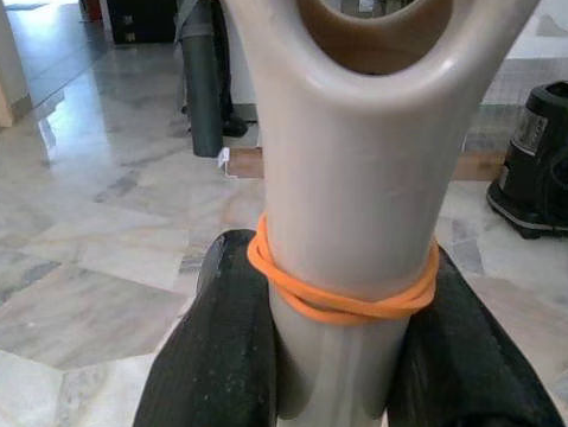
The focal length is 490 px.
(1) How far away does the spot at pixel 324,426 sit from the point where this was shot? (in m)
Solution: 0.078 meters
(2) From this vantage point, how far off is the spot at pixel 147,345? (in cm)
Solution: 108.8 centimeters
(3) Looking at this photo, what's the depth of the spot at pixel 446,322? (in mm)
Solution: 72 millimeters
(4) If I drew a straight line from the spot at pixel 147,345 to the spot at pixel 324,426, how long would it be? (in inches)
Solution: 42.9 inches
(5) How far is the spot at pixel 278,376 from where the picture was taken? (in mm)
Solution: 75 millimeters
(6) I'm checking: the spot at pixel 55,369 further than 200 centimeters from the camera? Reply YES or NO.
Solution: NO
